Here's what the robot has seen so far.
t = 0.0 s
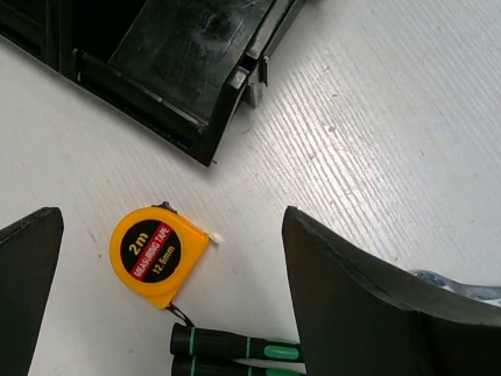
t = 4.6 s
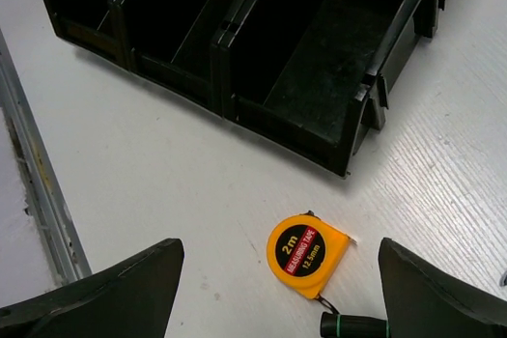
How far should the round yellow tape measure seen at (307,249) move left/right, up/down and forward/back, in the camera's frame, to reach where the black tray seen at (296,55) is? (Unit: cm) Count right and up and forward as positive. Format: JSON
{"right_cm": -1, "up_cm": 17, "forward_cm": 6}
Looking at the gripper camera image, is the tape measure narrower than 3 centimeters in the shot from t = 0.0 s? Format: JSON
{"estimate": false}
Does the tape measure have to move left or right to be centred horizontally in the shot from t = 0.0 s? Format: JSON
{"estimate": "right"}
